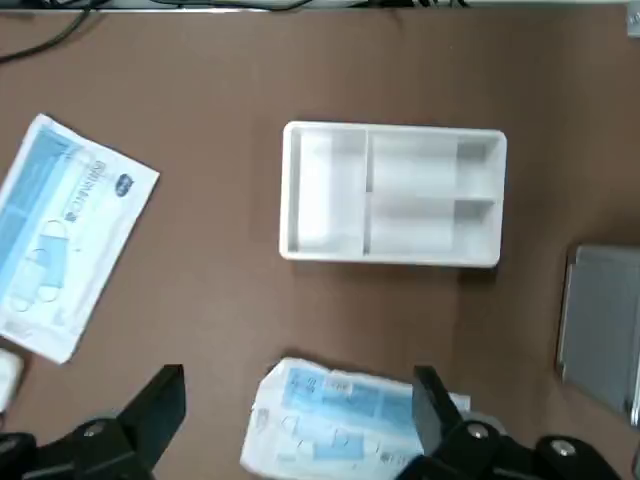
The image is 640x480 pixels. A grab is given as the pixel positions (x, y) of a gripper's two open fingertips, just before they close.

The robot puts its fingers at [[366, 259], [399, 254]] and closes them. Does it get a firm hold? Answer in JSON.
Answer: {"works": false, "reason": "too_narrow"}

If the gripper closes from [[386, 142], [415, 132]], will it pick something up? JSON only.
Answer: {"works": false, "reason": "too_narrow"}

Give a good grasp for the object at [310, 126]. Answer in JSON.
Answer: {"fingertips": [[383, 279], [391, 231]]}

